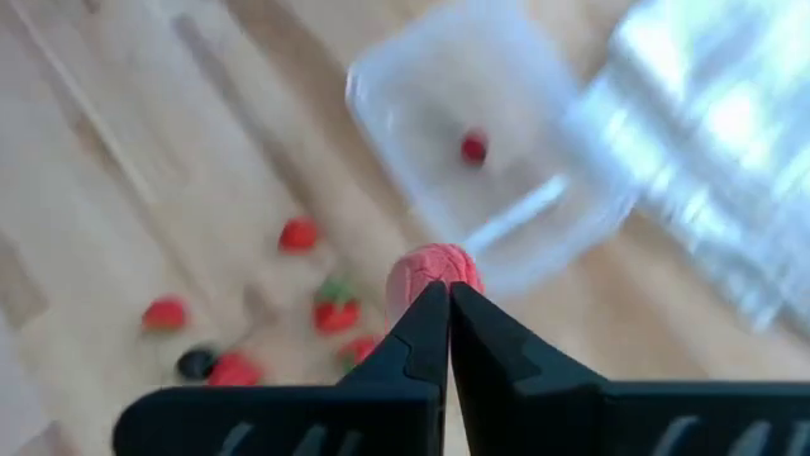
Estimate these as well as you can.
**Question:** 4.6cm wide hole, the red strawberry near 299,233 pass or not
True or false?
**Answer:** True.

**Question:** How much distance separates the camera from the red strawberry near 299,233? Measure in cm. Just the number.
**Answer:** 28.4

